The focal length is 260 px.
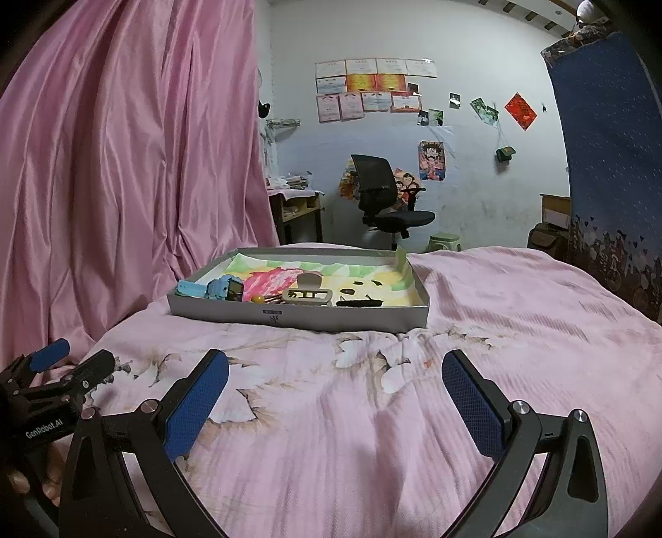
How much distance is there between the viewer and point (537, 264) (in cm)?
46.9

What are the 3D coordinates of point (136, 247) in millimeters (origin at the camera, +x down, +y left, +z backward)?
(-71, 444, -447)

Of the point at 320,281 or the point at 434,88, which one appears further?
the point at 434,88

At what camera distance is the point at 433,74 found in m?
1.672

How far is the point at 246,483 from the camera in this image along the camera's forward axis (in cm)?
9.3

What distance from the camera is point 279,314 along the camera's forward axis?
11.17 inches

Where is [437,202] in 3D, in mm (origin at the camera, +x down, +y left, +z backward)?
(-688, -948, -2085)

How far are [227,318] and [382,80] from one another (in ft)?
8.098

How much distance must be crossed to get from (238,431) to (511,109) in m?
2.981

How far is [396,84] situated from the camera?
69.87 inches

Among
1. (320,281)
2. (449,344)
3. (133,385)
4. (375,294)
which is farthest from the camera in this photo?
(375,294)

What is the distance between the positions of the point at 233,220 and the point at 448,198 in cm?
185.6

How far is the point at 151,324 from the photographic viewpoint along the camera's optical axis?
272mm

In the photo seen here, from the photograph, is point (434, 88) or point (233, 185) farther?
point (434, 88)

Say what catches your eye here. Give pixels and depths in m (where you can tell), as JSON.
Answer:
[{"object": "dark hair clip", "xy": [357, 303]}, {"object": "shallow grey box lid", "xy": [298, 316], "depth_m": 0.283}, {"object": "blue watch", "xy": [221, 288], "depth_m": 0.300}, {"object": "green stool", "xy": [445, 242], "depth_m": 1.939}, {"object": "small desk", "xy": [296, 206]}, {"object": "black office chair", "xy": [381, 198], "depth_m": 1.802}]

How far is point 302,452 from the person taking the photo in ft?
0.388

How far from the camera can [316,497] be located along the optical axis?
0.289 feet

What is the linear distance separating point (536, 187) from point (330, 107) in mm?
2183
